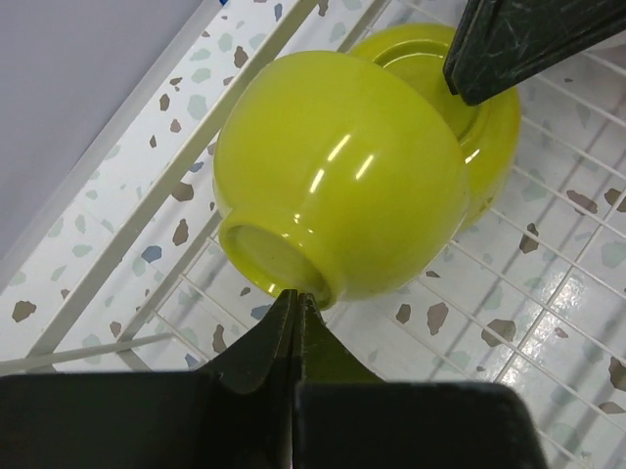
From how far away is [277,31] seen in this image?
0.542ft

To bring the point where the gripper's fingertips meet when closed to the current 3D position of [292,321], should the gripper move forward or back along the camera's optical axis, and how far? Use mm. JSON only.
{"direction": "back", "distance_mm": 38}

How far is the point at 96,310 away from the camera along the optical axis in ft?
0.89

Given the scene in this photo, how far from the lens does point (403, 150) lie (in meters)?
0.12

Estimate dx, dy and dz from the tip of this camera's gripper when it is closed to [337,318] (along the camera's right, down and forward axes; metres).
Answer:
(0.020, 0.028, 0.100)

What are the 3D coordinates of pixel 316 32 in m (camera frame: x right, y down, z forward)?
(-0.002, -0.154, 0.284)

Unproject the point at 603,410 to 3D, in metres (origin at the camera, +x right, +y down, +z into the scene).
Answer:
(0.165, 0.101, 0.219)

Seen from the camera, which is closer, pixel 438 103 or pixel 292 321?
pixel 292 321

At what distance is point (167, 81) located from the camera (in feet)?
0.97

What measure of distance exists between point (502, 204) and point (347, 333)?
0.428ft

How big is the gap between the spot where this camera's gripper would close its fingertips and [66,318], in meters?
0.10

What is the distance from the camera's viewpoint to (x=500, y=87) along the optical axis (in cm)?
11.6

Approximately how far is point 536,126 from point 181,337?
0.904 ft

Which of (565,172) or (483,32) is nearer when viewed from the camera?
(483,32)

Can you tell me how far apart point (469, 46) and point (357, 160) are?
47 millimetres

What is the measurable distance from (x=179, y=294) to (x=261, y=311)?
0.199 feet

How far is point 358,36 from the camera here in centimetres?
27.6

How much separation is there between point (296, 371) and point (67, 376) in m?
0.05

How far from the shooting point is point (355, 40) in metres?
0.28

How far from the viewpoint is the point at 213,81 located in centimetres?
28.9

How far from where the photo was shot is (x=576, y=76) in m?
0.25

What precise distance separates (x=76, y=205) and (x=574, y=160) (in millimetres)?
354

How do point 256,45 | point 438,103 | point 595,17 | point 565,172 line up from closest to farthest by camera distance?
point 595,17 → point 438,103 → point 565,172 → point 256,45

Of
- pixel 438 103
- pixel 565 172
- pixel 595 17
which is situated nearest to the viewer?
pixel 595 17

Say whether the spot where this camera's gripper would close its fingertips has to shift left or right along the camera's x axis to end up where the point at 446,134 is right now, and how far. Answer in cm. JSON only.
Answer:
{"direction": "right", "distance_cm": 5.2}

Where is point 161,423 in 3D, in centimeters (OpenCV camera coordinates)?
(-1.3, 1.5, 3.1)

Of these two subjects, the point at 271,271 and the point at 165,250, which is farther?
the point at 165,250
